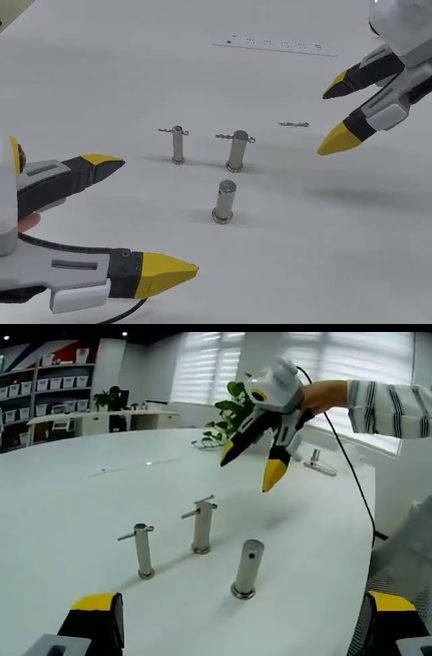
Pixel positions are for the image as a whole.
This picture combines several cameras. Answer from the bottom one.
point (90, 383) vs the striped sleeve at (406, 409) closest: the striped sleeve at (406, 409)
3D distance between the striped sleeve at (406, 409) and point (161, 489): 0.49 m
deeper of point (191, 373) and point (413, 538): point (191, 373)
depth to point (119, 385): 4.48 m
